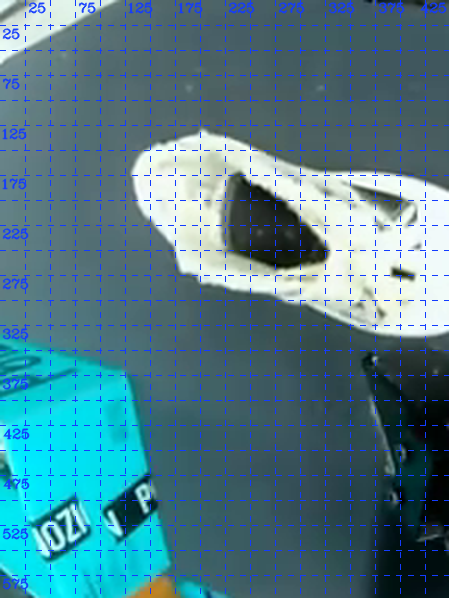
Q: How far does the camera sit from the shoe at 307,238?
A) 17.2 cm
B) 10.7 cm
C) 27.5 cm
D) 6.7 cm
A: C)
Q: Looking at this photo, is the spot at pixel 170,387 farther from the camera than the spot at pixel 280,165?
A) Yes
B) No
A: A)
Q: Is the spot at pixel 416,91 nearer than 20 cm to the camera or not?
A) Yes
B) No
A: B)
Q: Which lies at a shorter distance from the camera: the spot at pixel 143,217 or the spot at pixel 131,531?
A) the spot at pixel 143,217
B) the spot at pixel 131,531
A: A)
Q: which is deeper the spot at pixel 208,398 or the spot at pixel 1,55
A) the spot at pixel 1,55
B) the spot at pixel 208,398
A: A)
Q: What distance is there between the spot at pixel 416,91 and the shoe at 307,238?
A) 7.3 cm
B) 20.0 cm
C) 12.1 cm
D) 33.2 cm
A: C)
